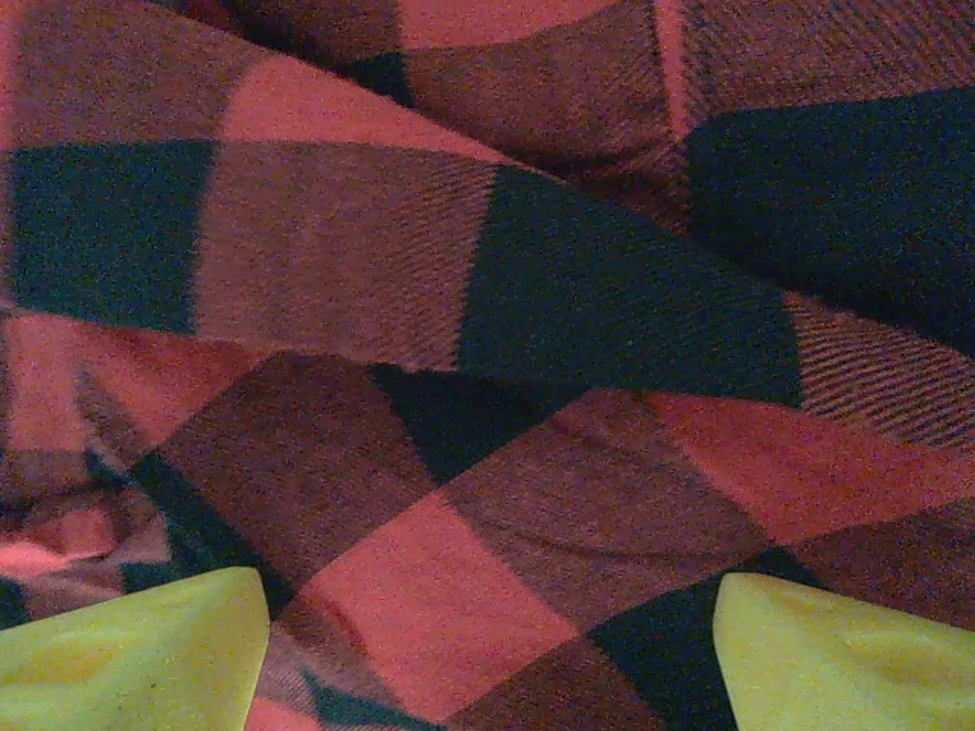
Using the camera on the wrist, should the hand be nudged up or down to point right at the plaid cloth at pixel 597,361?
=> Up
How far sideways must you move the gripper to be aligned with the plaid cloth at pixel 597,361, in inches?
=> Right 0.5 inches
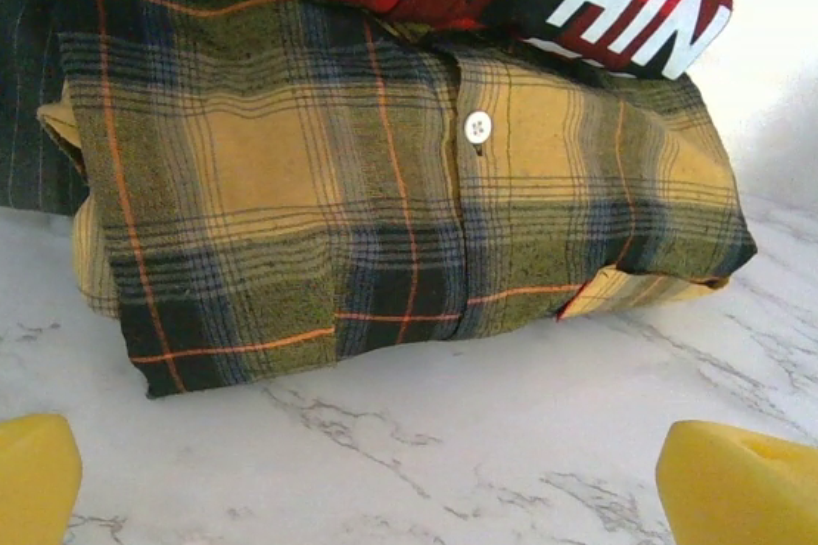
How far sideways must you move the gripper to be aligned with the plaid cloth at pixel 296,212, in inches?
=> Left 1.0 inches
